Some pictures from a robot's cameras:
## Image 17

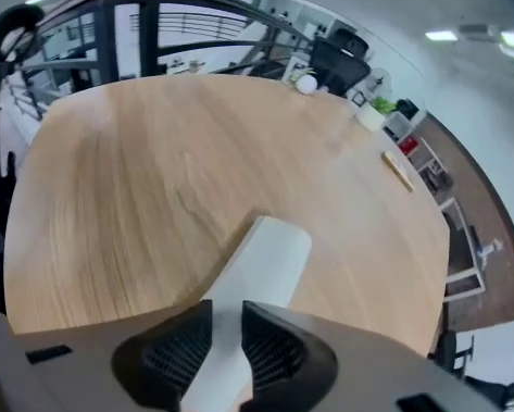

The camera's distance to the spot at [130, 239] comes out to 119 mm.
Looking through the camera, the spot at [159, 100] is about 239 mm away.
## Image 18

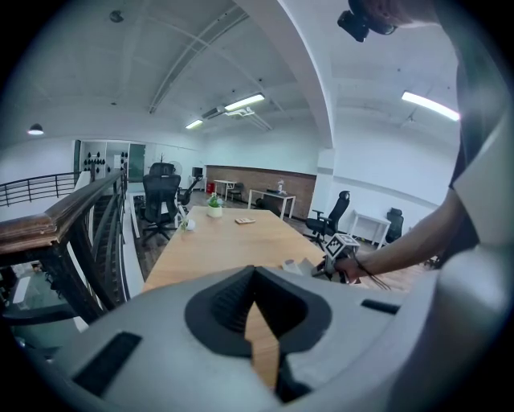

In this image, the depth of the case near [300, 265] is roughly 471 mm.
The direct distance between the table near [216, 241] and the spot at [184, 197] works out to 2378 mm.
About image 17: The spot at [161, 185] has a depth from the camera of 158 mm.
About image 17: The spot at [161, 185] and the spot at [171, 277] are 98 mm apart.
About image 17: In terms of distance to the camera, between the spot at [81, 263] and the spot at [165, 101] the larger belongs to the spot at [165, 101].
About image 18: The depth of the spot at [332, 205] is 2868 mm.
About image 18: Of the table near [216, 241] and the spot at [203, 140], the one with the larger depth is the spot at [203, 140].
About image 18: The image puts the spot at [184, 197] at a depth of 2476 mm.
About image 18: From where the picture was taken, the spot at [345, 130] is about 2320 mm away.
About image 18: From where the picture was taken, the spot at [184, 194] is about 2494 mm away.
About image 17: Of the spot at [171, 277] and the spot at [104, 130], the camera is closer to the spot at [171, 277].
